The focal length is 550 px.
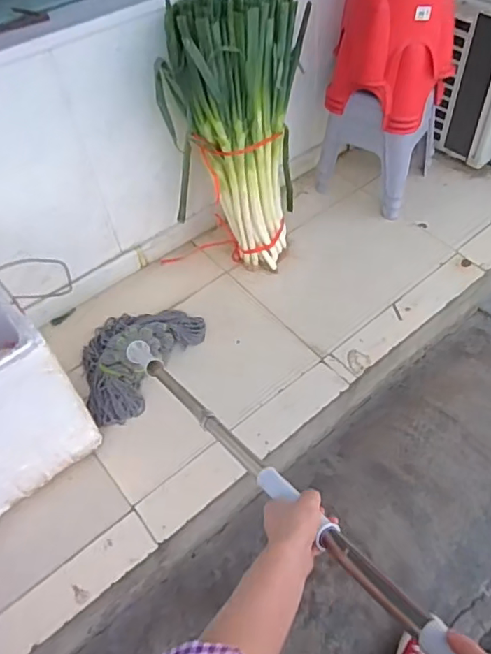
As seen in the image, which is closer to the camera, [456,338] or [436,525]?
[436,525]

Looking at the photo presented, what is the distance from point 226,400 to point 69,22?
96.3 centimetres

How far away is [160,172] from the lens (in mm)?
1547

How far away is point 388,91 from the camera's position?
1489 millimetres

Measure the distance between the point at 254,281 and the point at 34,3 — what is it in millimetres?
889

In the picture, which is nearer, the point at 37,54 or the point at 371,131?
the point at 37,54

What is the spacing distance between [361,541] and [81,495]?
696mm

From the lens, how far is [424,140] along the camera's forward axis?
180.0 cm

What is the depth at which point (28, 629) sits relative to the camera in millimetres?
1172

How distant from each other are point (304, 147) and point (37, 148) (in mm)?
944

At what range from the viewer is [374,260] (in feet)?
5.520

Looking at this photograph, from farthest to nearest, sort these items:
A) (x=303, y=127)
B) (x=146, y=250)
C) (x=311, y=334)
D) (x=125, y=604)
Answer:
(x=303, y=127)
(x=146, y=250)
(x=311, y=334)
(x=125, y=604)

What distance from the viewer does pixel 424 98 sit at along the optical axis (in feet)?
4.974

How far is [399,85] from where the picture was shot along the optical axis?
148.1 cm

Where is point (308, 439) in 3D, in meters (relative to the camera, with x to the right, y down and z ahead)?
(0.170, 0.296, 1.456)

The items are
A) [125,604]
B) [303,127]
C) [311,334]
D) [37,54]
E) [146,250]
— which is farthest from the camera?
[303,127]

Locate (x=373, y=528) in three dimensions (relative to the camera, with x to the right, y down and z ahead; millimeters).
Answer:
(331, 519, 1420)

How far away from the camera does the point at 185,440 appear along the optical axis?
1353 mm

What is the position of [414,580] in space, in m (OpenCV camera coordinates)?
(0.415, 0.620, 1.348)

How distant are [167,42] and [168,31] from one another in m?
0.028

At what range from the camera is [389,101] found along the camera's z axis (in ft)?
4.952

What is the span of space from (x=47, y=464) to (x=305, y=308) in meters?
0.780

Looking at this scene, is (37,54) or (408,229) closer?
(37,54)
